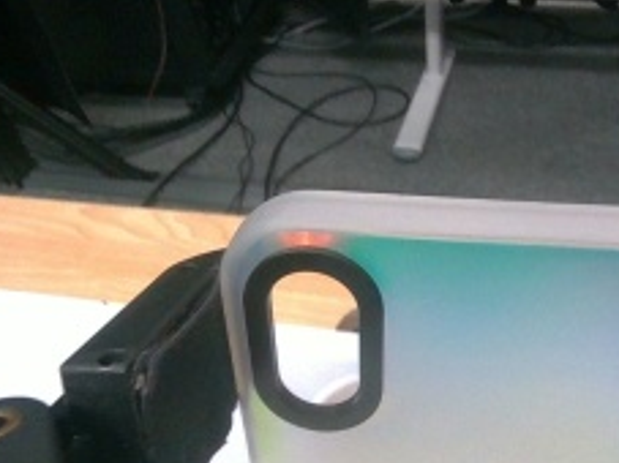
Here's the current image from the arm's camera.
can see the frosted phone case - Yes
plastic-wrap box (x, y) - Not in view
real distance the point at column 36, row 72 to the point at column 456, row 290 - 1.57 m
